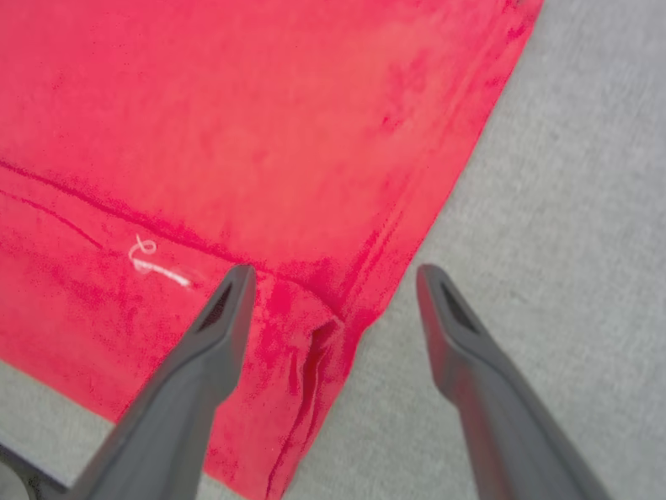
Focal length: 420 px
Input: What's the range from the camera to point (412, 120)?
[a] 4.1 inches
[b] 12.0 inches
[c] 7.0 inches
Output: c
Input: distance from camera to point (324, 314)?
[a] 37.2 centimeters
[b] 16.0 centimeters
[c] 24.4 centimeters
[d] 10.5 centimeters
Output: b
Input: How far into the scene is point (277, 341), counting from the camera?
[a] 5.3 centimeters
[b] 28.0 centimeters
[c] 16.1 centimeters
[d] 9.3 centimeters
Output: c
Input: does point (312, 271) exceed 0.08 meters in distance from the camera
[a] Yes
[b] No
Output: a
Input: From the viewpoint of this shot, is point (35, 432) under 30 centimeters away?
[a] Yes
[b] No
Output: a
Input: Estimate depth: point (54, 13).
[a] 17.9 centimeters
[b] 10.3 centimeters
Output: a
